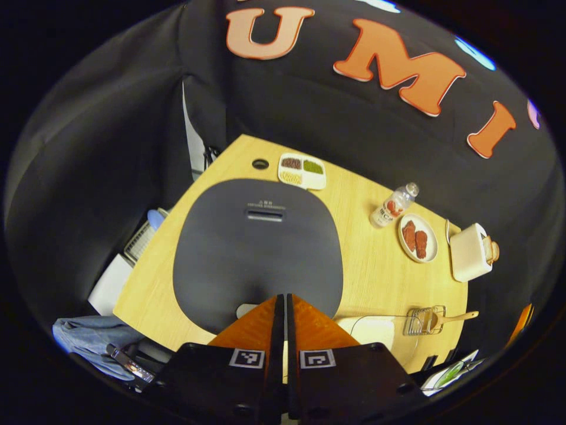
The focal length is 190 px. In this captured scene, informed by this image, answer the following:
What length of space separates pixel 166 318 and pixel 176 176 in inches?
40.90

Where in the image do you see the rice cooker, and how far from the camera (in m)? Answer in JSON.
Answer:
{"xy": [257, 248], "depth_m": 0.234}

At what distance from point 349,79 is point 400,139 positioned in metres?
0.290

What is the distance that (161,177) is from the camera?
3.018 ft

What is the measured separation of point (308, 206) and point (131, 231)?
41.30 inches

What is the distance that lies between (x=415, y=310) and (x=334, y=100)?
78.6cm

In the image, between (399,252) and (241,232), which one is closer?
(241,232)

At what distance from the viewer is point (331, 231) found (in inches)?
10.75

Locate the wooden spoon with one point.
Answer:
[450, 319]

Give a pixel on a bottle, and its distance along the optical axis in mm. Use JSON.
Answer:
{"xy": [393, 207], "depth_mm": 466}

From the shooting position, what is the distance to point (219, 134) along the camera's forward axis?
0.952 metres

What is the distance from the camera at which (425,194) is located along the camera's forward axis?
626mm

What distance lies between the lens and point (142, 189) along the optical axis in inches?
31.17

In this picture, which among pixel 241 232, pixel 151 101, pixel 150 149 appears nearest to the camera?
pixel 241 232

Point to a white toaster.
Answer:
(471, 252)

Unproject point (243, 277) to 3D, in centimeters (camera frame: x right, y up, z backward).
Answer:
(-4.8, -8.7, -21.0)

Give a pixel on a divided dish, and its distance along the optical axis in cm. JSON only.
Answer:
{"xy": [302, 170], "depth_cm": 63.3}

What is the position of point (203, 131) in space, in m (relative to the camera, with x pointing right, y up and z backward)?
(-0.463, 0.536, -0.937)

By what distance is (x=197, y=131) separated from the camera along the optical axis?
945 millimetres

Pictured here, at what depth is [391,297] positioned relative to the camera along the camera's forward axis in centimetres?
41.4

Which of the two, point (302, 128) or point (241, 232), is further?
point (302, 128)

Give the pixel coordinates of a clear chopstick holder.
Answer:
(426, 320)

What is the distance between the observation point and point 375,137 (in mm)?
566
